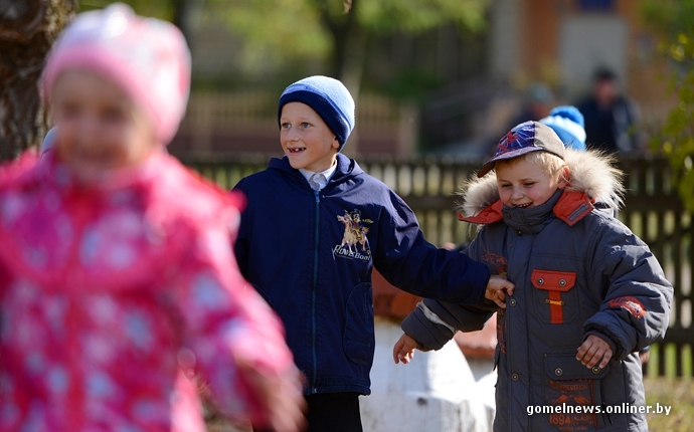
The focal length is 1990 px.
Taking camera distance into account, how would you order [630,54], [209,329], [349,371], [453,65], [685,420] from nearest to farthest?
[209,329]
[349,371]
[685,420]
[630,54]
[453,65]

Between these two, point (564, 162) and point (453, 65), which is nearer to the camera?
point (564, 162)

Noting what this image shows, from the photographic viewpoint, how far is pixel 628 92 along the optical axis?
5103cm

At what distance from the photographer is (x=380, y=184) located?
7187 millimetres

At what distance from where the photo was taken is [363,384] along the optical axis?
6.70 metres

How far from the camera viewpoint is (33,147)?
10.2m

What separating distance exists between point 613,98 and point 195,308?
19.2m

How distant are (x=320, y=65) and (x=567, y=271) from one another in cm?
5275

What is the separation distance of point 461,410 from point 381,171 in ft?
33.1

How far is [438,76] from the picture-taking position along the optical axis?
6059cm

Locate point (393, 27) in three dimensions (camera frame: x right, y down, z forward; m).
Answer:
(1.09, -4.38, 46.22)

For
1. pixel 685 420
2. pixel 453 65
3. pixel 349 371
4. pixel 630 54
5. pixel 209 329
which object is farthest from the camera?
pixel 453 65

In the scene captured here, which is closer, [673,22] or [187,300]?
[187,300]

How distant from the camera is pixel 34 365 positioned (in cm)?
397

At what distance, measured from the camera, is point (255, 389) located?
368 centimetres

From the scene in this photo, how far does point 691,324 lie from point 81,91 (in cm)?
1172

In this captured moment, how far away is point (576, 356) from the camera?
6.51 metres

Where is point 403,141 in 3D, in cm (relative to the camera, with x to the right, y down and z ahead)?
(149, -196, 5203)

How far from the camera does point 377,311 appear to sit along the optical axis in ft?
29.6

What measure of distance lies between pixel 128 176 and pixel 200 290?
294 millimetres

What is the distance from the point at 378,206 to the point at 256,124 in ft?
155

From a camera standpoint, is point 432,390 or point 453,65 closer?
point 432,390

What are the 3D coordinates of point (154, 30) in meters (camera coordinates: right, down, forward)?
(-0.39, -0.37, 3.99)
